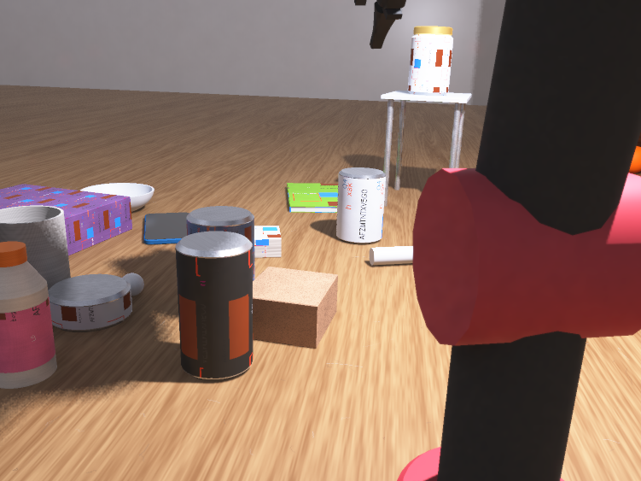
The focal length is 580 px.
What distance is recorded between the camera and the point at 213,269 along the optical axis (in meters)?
0.483

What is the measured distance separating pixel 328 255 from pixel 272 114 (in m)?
2.130

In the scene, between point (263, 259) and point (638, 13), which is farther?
point (263, 259)

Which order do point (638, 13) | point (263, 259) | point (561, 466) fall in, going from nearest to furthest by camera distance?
point (638, 13)
point (561, 466)
point (263, 259)

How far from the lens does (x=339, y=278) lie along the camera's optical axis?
0.771 meters

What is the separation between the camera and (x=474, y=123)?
9.169ft

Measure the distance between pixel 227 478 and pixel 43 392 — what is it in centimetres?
19.7

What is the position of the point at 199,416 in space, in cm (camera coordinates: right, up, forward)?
(-9.7, -14.1, 46.8)

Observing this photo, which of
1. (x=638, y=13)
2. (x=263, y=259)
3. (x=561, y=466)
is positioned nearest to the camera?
(x=638, y=13)

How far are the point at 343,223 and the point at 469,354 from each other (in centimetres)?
62.6

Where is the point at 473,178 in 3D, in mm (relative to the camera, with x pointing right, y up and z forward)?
(69, 28, 263)

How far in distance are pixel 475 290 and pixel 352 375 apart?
308mm

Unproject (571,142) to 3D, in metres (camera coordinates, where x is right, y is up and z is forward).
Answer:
(0.102, 0.040, 0.235)

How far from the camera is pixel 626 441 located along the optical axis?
1.482 ft

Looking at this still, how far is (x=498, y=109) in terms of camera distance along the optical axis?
0.252 m

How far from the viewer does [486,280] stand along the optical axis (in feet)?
0.802

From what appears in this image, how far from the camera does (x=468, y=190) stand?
25.6cm

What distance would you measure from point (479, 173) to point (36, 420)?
1.277 ft

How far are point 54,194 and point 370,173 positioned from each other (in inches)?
19.85

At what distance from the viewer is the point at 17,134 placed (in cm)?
194.5

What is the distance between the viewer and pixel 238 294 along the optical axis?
50.0 cm
